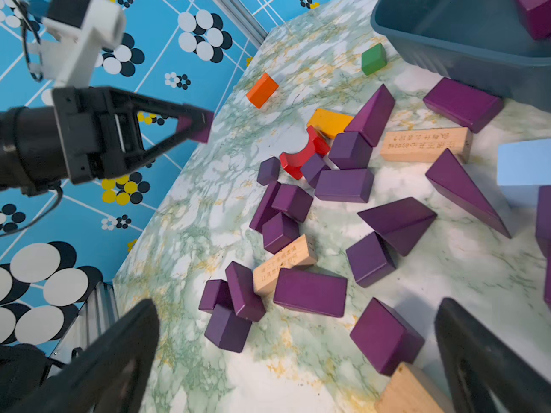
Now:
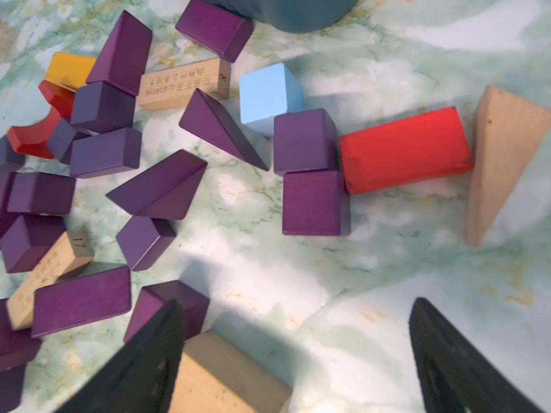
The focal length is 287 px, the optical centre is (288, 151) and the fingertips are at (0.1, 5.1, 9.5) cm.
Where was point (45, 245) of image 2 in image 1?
[289, 238]
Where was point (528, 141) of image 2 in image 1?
out of view
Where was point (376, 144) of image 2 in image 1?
out of view
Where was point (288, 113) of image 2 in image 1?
out of view
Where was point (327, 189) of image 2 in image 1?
out of view
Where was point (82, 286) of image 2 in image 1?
[311, 280]
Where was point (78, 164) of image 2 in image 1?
[322, 188]
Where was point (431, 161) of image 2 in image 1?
out of view
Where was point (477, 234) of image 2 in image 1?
out of view
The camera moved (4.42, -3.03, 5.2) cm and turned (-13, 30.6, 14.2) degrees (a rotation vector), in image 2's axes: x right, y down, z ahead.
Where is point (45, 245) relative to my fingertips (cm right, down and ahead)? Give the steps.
In image 1: (289, 238)
Lens distortion: small
With the camera's turn undone = (289, 238) rotated by (13, -30.6, -14.2) degrees = (141, 194)
Parallax in x = 141 - 45 = 96 px
Pixels from centre = 141 - 288 = -147 px
Depth = (focal length × move right - pixels from centre × move ahead) / parallax = (287 × 4.42 - (-147) × 5.2) / 96 = (1268.54 - (-764.4)) / 96 = 2032.94 / 96 = 21.2 cm
Right of the camera ≈ -18.1 cm
Down from the camera ≈ 6.5 cm
Offset = (right, down, depth) - fingertips = (-18.1, 6.5, 21.2) - (0.1, 5.1, 9.5) = (-18.2, 1.4, 11.7) cm
Is that point where the fingertips would close? no
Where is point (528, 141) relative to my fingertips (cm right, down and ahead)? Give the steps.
In image 1: out of view, so can't triangulate
Depth ≈ 11.6 cm
Right of the camera = (x - centre x) × depth / focal length = (528 - 288) × 11.6 / 287 = 9.7 cm
Down from the camera = (y - centre y) × depth / focal length = (141 - 151) × 11.6 / 287 = -0.4 cm
Offset = (right, down, depth) - fingertips = (9.7, -0.4, 11.6) - (0.1, 5.1, 9.5) = (9.6, -5.5, 2.1) cm
Is that point where the fingertips would close? no
